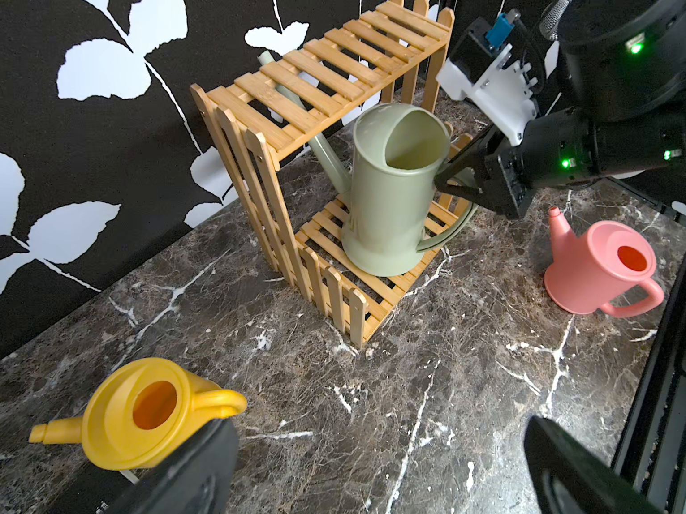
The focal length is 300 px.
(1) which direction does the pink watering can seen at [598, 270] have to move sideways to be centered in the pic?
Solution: left
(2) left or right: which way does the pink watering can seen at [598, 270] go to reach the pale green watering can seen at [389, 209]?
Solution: left
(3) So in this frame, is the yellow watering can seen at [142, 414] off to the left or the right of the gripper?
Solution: left
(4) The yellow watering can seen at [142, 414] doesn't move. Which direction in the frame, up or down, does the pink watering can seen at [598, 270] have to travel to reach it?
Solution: down
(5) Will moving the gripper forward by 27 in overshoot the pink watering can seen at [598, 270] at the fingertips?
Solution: yes
